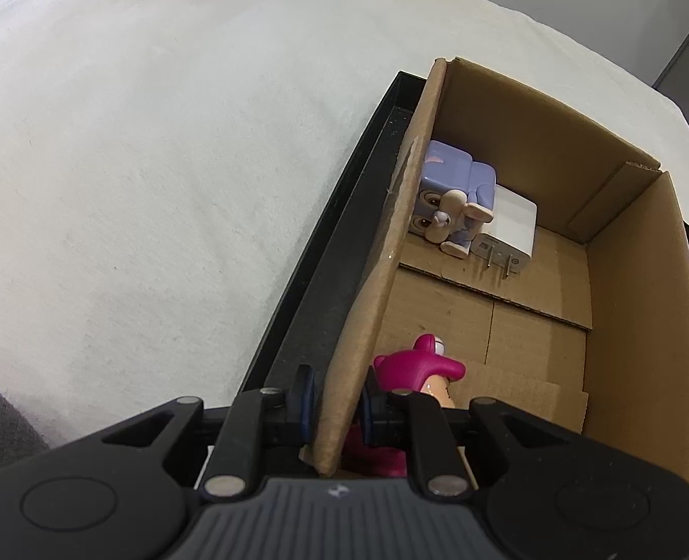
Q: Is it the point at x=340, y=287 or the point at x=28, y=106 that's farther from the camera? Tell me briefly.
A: the point at x=28, y=106
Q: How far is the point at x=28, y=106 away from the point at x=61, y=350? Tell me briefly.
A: Roughly 0.286 m in a straight line.
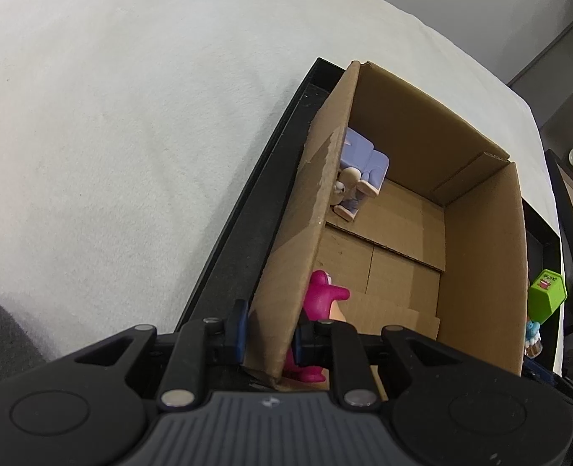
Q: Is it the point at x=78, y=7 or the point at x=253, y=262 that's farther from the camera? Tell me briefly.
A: the point at x=78, y=7
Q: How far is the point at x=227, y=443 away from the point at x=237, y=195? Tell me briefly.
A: Roughly 0.204 m in a straight line.
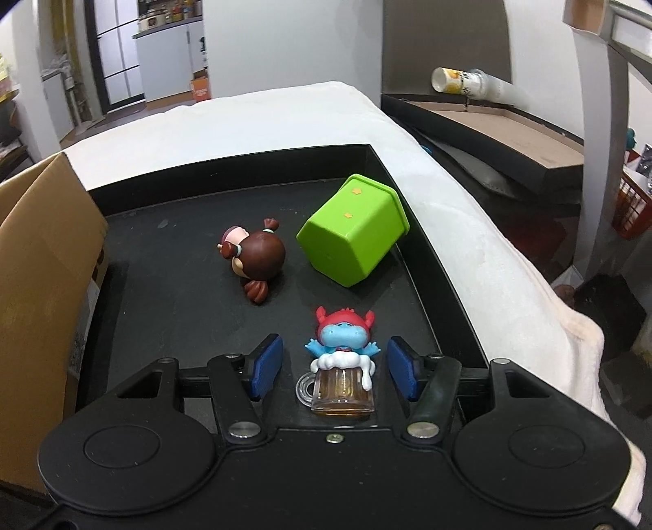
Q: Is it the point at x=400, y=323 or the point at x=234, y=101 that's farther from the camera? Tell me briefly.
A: the point at x=234, y=101
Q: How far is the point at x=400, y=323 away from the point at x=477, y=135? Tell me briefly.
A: Roughly 0.296 m in a straight line.
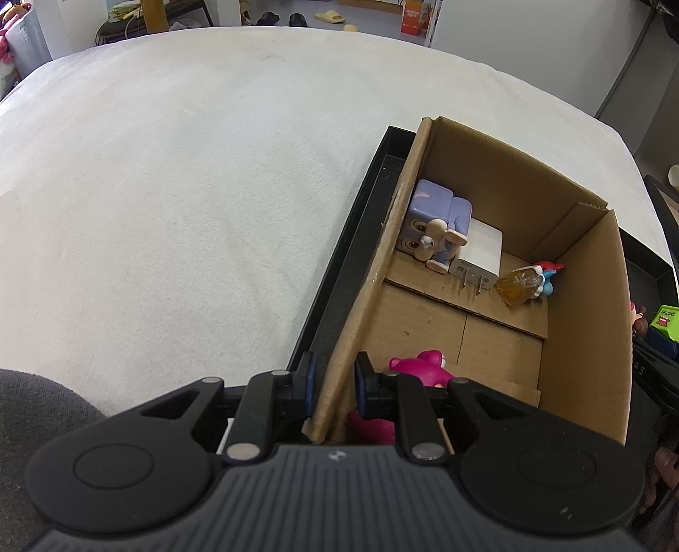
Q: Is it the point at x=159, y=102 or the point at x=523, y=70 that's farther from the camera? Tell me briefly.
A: the point at x=523, y=70
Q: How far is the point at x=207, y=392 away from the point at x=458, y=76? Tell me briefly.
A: Roughly 0.564 m in a straight line.
